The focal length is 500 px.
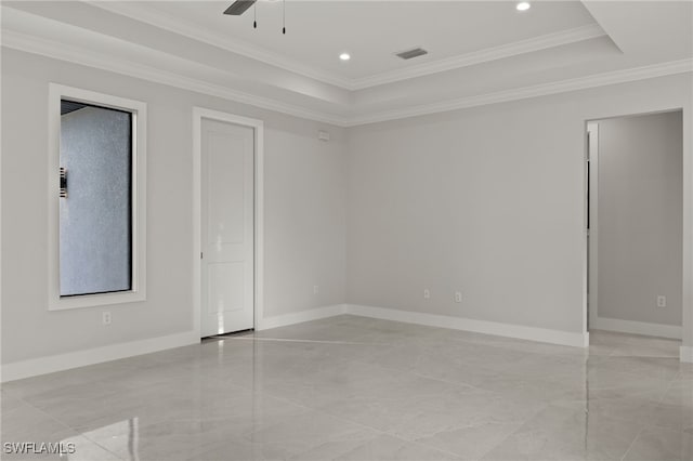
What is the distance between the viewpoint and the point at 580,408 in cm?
346

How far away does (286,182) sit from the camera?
6.43m

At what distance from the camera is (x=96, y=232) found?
464cm

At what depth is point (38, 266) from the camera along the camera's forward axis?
4.21 metres

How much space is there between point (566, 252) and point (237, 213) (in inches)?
145

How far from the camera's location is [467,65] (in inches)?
215

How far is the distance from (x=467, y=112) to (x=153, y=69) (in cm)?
355

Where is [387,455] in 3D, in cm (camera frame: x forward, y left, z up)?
(275, -22, -123)

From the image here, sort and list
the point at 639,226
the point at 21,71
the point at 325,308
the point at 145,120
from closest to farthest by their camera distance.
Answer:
the point at 21,71, the point at 145,120, the point at 639,226, the point at 325,308

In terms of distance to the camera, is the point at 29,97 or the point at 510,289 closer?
the point at 29,97

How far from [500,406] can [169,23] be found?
4.16m

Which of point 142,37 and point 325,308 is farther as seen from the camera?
point 325,308

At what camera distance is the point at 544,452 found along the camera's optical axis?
2.78 metres

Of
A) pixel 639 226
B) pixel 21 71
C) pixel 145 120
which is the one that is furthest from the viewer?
pixel 639 226

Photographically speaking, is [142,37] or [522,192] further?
[522,192]

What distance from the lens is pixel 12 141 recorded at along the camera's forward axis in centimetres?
407

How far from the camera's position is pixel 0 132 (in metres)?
4.00

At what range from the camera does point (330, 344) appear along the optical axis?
5.38m

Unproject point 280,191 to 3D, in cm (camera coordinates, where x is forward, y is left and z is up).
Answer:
(637, 83, 50)

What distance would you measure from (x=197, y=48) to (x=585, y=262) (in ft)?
14.6

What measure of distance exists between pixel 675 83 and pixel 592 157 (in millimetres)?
1527

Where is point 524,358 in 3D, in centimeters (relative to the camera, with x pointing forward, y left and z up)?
(480, -170, -122)

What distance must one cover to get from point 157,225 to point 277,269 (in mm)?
1738
